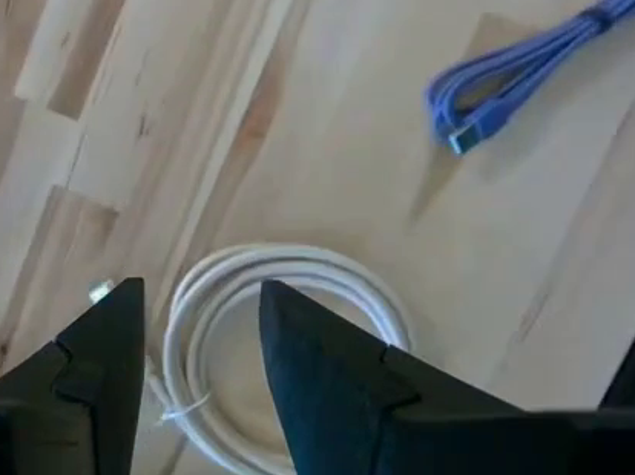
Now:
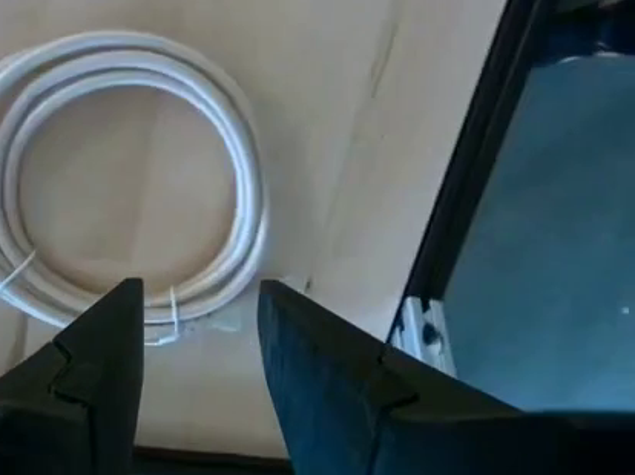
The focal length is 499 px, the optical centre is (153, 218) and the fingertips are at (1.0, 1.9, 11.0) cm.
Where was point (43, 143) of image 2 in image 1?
[241, 313]
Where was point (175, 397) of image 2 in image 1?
out of view
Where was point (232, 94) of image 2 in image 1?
[399, 310]
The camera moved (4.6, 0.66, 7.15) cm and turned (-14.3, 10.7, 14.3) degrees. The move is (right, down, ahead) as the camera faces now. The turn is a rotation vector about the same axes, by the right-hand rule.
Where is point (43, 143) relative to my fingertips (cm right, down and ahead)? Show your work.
Match in image 1: (241, 313)
Lens distortion: small
Without the rotation = (241, 313) rotated by (14.3, -10.7, -14.3) degrees = (152, 175)
Shift in x = 152 - 43 = 109 px
Pixels from centre = 152 - 153 = -1 px
Depth = (focal length * move right - pixels from centre * move ahead) / shift = (499 * 4.6 - (-1) * 7.15) / 109 = (2295.4 - (-7.15)) / 109 = 2302.55 / 109 = 21.1 cm
Right of the camera = (x - centre x) * depth / focal length = (43 - 153) * 21.1 / 499 = -4.7 cm
Down from the camera = (y - centre y) * depth / focal length = (143 - 218) * 21.1 / 499 = -3.2 cm
Offset = (right, down, depth) - fingertips = (-4.7, -3.2, 21.1) - (1.0, 1.9, 11.0) = (-5.7, -5.1, 10.1) cm
Is that point where the fingertips would close? no
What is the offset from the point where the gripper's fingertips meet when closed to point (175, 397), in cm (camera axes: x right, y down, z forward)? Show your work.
Match in image 1: out of view, so can't triangulate
Estimated depth ≈ 26.0 cm
Right of the camera = (x - centre x) * depth / focal length = (175 - 153) * 26.0 / 499 = 1.1 cm
Down from the camera = (y - centre y) * depth / focal length = (397 - 218) * 26.0 / 499 = 9.3 cm
Offset = (right, down, depth) - fingertips = (1.1, 9.3, 26.0) - (1.0, 1.9, 11.0) = (0.1, 7.4, 15.0) cm
Is that point where the fingertips would close? no
